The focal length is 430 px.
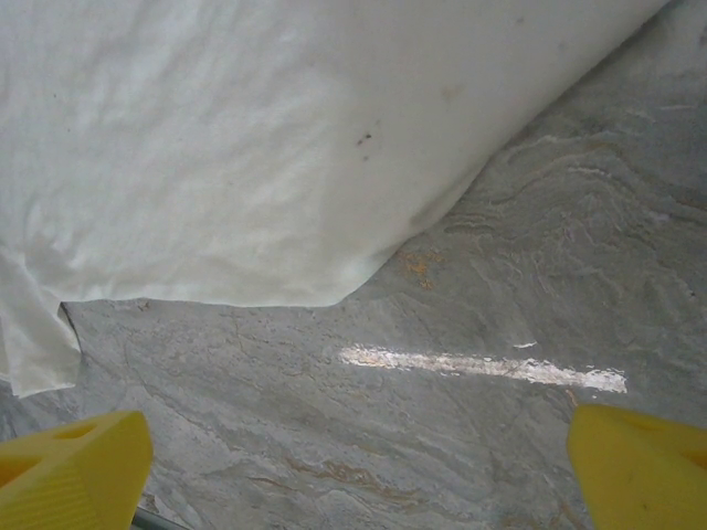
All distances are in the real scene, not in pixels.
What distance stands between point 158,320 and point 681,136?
0.257 m

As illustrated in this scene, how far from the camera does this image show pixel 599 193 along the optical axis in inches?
4.99

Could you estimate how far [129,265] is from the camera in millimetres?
251

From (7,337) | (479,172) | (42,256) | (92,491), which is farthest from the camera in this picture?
(7,337)

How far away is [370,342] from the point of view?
18.2 cm

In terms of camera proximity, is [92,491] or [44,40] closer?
[92,491]

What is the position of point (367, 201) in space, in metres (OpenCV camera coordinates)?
(0.005, -0.024, 0.164)

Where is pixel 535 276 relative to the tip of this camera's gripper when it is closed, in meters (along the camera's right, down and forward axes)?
(0.058, -0.032, 0.049)

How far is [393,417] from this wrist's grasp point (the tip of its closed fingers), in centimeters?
10.0

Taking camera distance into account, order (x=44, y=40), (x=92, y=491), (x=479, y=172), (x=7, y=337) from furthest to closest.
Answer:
(x=7, y=337), (x=44, y=40), (x=479, y=172), (x=92, y=491)

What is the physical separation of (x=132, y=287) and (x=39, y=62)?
137mm

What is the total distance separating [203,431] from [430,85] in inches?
9.16

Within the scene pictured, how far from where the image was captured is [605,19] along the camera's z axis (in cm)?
11.5

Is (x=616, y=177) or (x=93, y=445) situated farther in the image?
(x=616, y=177)

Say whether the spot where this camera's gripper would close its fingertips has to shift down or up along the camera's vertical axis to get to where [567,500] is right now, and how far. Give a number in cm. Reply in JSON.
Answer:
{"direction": "down", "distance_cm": 5.1}

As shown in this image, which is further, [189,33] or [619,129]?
[189,33]

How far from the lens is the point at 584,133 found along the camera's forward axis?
0.124 m

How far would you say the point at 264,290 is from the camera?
20.0 centimetres

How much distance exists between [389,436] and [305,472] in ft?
0.206

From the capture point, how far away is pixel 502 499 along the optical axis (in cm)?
17.1

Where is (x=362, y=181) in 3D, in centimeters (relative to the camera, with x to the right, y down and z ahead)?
(0.3, -3.2, 16.3)

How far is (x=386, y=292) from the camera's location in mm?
172

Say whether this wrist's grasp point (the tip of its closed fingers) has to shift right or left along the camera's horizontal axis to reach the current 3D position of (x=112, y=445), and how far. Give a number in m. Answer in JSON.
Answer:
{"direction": "left", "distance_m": 0.047}

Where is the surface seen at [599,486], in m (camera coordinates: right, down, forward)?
(0.048, 0.044, 0.084)

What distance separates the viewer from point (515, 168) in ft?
0.447

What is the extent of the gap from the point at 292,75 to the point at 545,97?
0.092 metres

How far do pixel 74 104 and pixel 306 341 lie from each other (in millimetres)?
186
